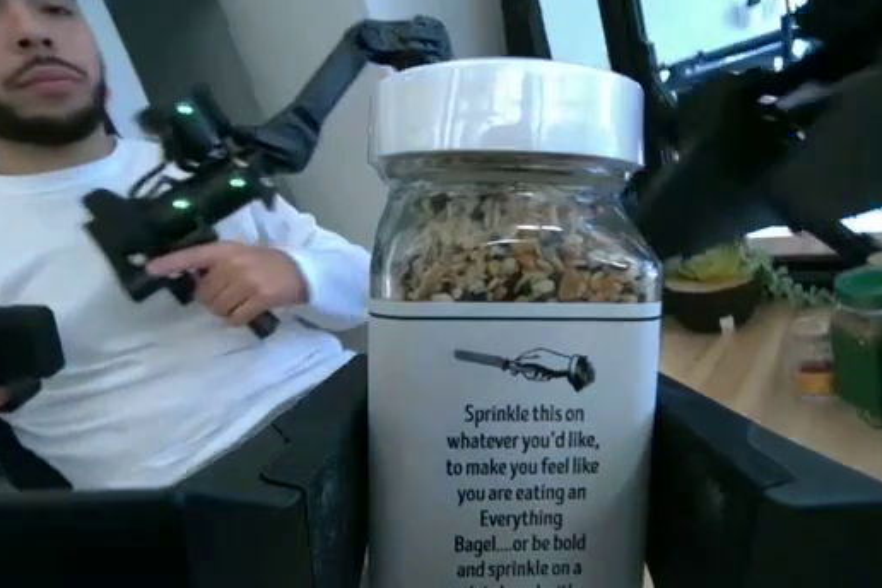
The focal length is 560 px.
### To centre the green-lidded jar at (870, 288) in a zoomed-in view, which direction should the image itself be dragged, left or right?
Left

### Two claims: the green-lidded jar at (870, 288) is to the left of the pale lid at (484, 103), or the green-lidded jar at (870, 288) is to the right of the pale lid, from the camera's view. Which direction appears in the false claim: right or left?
Left

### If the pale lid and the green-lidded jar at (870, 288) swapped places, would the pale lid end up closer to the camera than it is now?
No

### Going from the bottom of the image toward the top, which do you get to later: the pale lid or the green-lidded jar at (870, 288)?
The pale lid

